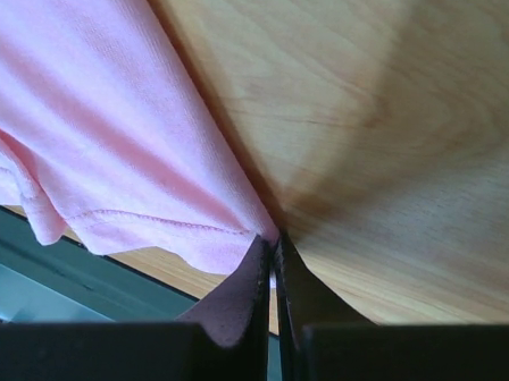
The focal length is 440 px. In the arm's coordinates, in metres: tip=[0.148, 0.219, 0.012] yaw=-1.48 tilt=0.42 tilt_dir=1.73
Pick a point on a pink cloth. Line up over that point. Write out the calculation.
Pink cloth: pixel (61, 108)
Spot straight below the gripper: (275, 242)
Error right in the image: about -0.061 m
Error up in the image: about 0.048 m
Image right, in the arm's axes = (cos(yaw), sin(yaw)) = (cos(-1.48), sin(-1.48)) = (0.091, -0.996)
Image up, in the arm's axes = (-sin(yaw), cos(yaw)) = (0.996, 0.091)
Move = error right * image right + error up * image up = -0.061 * (0.091, -0.996) + 0.048 * (0.996, 0.091) = (0.042, 0.065) m
Target = tip + move = (0.148, 0.219) + (0.042, 0.065) = (0.190, 0.284) m
Distance to move = sqrt(0.042^2 + 0.065^2) = 0.077 m
Lined up already (within 0.02 m)? 0.077 >= 0.02, so no
